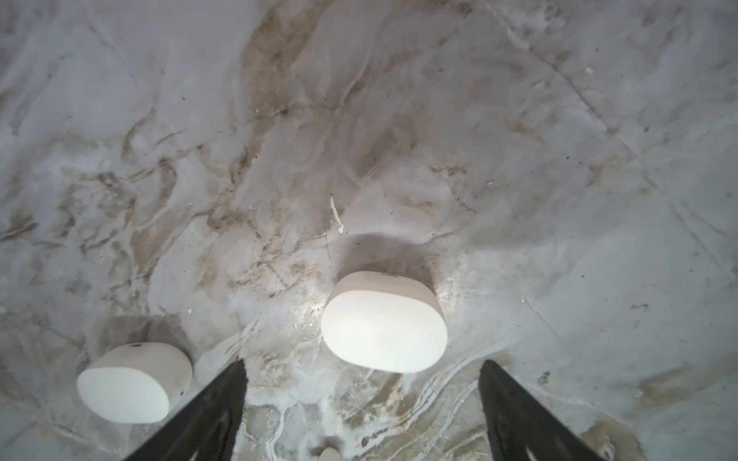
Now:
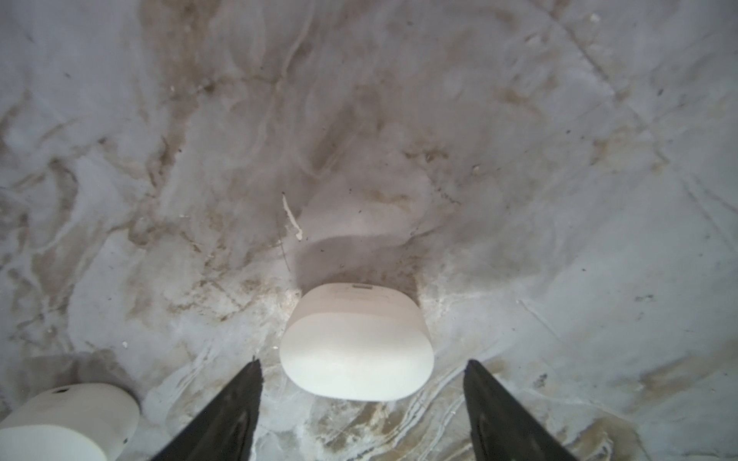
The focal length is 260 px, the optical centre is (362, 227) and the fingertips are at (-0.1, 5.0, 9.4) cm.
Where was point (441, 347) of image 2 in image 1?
[453, 336]
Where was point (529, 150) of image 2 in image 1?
[534, 170]
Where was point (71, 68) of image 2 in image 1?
[187, 93]
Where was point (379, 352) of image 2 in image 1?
[403, 327]
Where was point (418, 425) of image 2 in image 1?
[429, 410]
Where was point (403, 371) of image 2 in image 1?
[422, 347]
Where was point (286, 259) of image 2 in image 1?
[328, 249]
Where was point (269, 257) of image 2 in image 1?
[314, 246]
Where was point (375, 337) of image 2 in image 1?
[399, 316]
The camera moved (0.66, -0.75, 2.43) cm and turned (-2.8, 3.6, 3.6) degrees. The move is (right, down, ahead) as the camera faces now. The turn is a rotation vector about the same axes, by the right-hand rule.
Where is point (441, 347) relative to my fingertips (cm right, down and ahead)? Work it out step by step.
In image 1: (453, 336)
Lens distortion: small
With the camera's turn undone = (453, 336) rotated by (2.8, -3.6, -3.6) degrees = (440, 314)
Parallax in y = 314 − 347 = -33 px
Pixels from centre = 314 − 227 = 87 px
Depth = (focal length × move down − pixels from centre × move ahead) / parallax = (260 × (-0.75) − 87 × 2.43) / (-33) = (-195 − 211.41) / (-33) = -406.41 / (-33) = 12.3 cm
Right of the camera ≈ 3.7 cm
Down from the camera ≈ 5.3 cm
From the fingertips = (right, down, depth) − fingertips = (3.7, 5.3, 12.3) − (-0.1, 5.0, 9.4) = (3.8, 0.3, 2.9) cm
Between the fingers? no
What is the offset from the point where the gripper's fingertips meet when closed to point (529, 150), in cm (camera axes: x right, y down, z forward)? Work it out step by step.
In image 1: (534, 170)
Lens distortion: small
With the camera's turn undone = (534, 170) rotated by (2.8, -3.6, -3.6) degrees = (509, 149)
Parallax in x = 509 − 529 = -20 px
Pixels from centre = 509 − 362 = 147 px
Depth = (focal length × move right − pixels from centre × move ahead) / parallax = (260 × 0.66 − 147 × 2.43) / (-20) = (171.6 − 357.21) / (-20) = -185.61 / (-20) = 9.3 cm
Right of the camera = (x − centre x) × depth / focal length = (529 − 362) × 9.3 / 260 = 6.0 cm
Down from the camera = (y − centre y) × depth / focal length = (150 − 227) × 9.3 / 260 = -2.8 cm
From the fingertips = (right, down, depth) − fingertips = (6.0, -2.8, 9.3) − (-0.1, 5.0, 9.4) = (6.1, -7.8, -0.1) cm
Between the fingers? no
